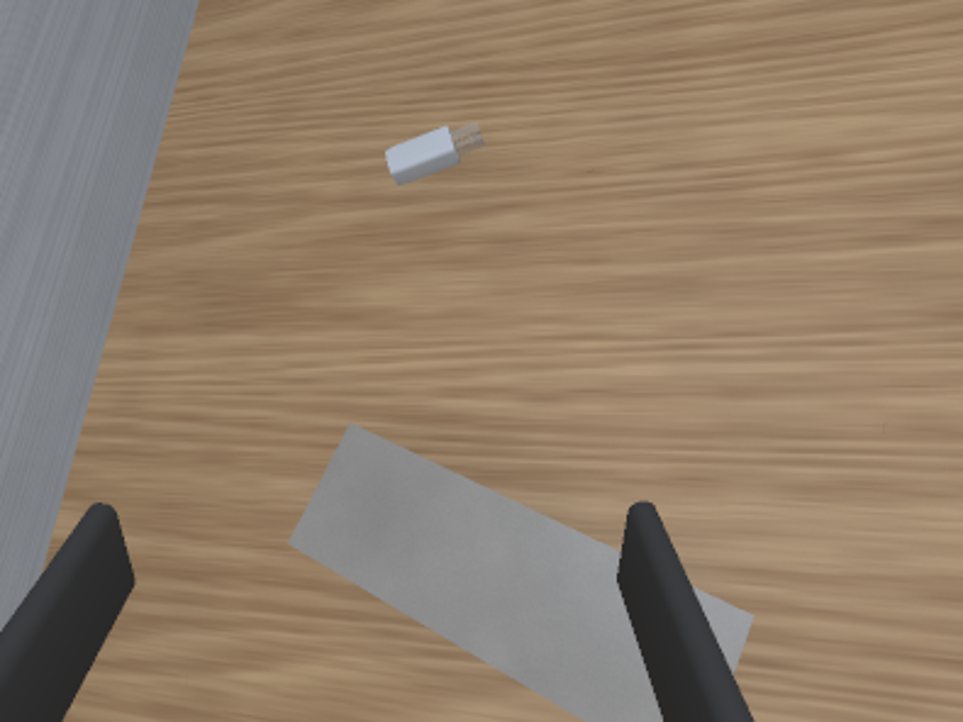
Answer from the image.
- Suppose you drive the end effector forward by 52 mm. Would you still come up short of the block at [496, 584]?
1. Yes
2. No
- 1
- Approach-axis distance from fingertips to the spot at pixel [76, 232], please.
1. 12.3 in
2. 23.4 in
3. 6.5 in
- 1
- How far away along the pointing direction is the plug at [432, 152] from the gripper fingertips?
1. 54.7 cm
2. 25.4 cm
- 2
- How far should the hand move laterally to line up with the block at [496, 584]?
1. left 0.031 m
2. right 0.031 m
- 2
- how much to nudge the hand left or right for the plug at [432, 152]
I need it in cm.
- Right 1.0 cm.
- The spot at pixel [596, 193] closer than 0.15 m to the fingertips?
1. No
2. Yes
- 1
